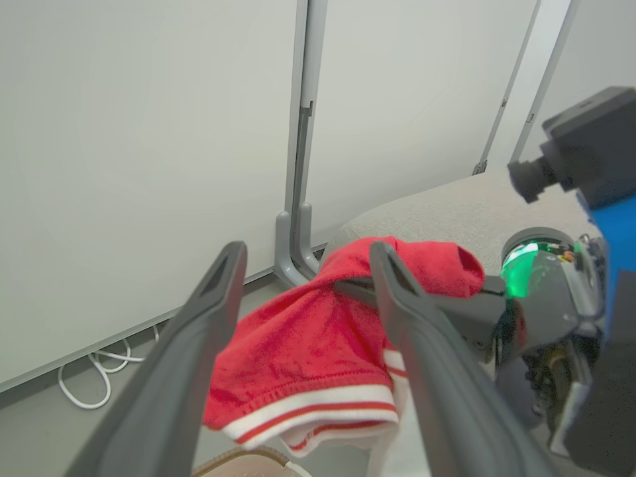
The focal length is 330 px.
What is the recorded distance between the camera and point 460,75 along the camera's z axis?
3.395 feet

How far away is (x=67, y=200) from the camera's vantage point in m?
0.484

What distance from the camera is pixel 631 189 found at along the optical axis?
9.1 centimetres

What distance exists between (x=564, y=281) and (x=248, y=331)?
149mm

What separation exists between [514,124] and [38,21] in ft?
5.071

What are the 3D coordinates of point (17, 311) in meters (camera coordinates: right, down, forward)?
(-0.484, 0.118, 0.504)

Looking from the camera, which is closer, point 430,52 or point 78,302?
point 78,302

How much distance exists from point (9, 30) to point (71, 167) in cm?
18.2

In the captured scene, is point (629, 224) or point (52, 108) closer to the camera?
point (629, 224)

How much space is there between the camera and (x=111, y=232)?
55.0cm

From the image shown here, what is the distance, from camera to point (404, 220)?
580 mm

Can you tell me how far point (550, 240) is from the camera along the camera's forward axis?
17.2 centimetres

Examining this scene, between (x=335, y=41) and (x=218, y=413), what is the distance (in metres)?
0.736

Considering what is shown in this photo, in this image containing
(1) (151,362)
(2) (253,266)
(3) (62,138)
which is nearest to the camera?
(1) (151,362)

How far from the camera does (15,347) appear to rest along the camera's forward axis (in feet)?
1.728

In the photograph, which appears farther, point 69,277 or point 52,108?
point 69,277

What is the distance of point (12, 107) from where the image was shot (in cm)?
39.2

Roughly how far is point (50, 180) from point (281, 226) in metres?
0.473

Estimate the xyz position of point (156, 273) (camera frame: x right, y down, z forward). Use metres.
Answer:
(-0.323, 0.072, 0.648)

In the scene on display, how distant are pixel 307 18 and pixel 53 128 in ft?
1.596

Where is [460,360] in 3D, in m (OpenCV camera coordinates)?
(0.026, 0.022, 0.059)

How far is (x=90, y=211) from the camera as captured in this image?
513mm

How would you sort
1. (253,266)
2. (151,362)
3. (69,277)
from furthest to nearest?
(253,266) > (69,277) > (151,362)
